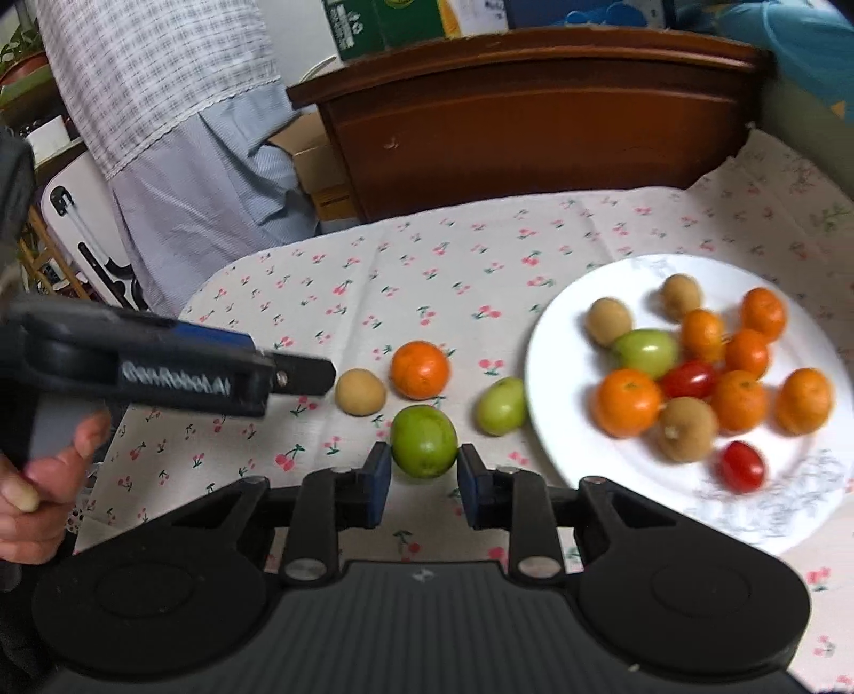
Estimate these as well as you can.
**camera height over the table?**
17.6 centimeters.

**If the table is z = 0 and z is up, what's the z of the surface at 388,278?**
0.0 centimeters.

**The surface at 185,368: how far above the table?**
11.7 centimeters.

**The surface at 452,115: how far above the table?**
8.4 centimeters.

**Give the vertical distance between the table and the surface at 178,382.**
11.5 centimeters.

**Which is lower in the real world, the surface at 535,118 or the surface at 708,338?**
The surface at 708,338.

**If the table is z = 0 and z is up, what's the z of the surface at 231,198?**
3.0 centimeters.

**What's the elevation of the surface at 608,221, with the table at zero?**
0.0 centimeters.

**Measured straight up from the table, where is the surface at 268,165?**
4.8 centimeters.

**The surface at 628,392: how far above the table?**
3.0 centimeters.

